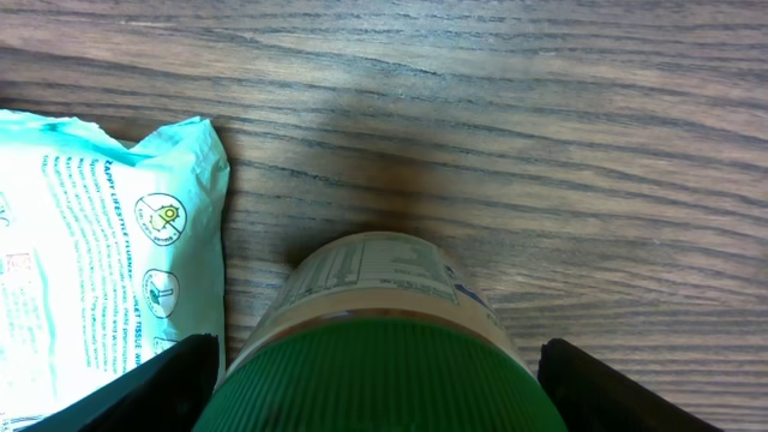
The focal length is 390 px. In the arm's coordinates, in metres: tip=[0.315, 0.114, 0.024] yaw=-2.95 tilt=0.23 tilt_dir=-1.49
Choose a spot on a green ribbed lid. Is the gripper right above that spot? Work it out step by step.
Green ribbed lid: at (384, 372)
Spot straight below the gripper: (377, 302)
Error right in the image ≈ 0.000 m
Error up in the image ≈ 0.016 m, after correcting for the viewing angle (in raw pixels, the point is below the landing spot)
Image right, in the arm's axes = (cos(yaw), sin(yaw)) = (cos(-2.95), sin(-2.95)) = (-0.982, -0.190)
Image up, in the arm's axes = (-sin(yaw), cos(yaw)) = (0.190, -0.982)
Move = error right · image right + error up · image up = 0.000 · (-0.982, -0.190) + 0.016 · (0.190, -0.982) = (0.003, -0.016) m
Target = tip + move = (0.315, 0.114) + (0.003, -0.016) = (0.318, 0.098) m
Length of the move = √(0.003² + (-0.016)²) = 0.016 m
Lined up (within 0.02 m)? 0.016 < 0.02, so yes
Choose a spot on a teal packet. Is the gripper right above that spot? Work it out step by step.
Teal packet: at (97, 240)
Spot straight below the gripper: (377, 302)
Error right in the image ≈ -0.072 m
Error up in the image ≈ 0.026 m
Image right, in the arm's axes = (cos(yaw), sin(yaw)) = (cos(-2.95), sin(-2.95)) = (-0.982, -0.190)
Image up, in the arm's axes = (-sin(yaw), cos(yaw)) = (0.190, -0.982)
Move = error right · image right + error up · image up = -0.072 · (-0.982, -0.190) + 0.026 · (0.190, -0.982) = (0.076, -0.012) m
Target = tip + move = (0.315, 0.114) + (0.076, -0.012) = (0.391, 0.102) m
Length of the move = √(0.076² + (-0.012)²) = 0.077 m
Lined up (within 0.02 m)? 0.077 ≥ 0.02, so no
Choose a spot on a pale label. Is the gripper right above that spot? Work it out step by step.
Pale label: at (373, 270)
Spot straight below the gripper: (377, 302)
Error right in the image ≈ -0.002 m
Error up in the image ≈ 0.022 m
Image right, in the arm's axes = (cos(yaw), sin(yaw)) = (cos(-2.95), sin(-2.95)) = (-0.982, -0.190)
Image up, in the arm's axes = (-sin(yaw), cos(yaw)) = (0.190, -0.982)
Move = error right · image right + error up · image up = -0.002 · (-0.982, -0.190) + 0.022 · (0.190, -0.982) = (0.006, -0.021) m
Target = tip + move = (0.315, 0.114) + (0.006, -0.021) = (0.321, 0.093) m
Length of the move = √(0.006² + (-0.021)²) = 0.022 m
Lined up (within 0.02 m)? 0.022 ≥ 0.02, so no
